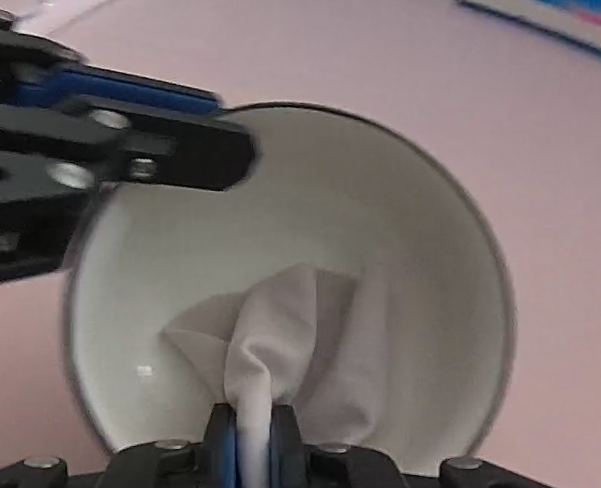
1. How far away does the point at (55, 312) sit from the point where this was shot? [mm]
210 mm
2. How far away does the point at (409, 461) sit from the point where this was shot? [mm]
128 mm
3. How far away does the point at (112, 181) sit from the point where this was shot? [mm]
122 mm
4. How far away does the point at (271, 179) sit from the point where this was shot? [mm]
148 mm
5. How far away does the point at (446, 90) sit from the point where this was shot? [mm]
307 mm
6. How far away does the point at (267, 386) sit from the point where this was shot? [mm]
129 mm
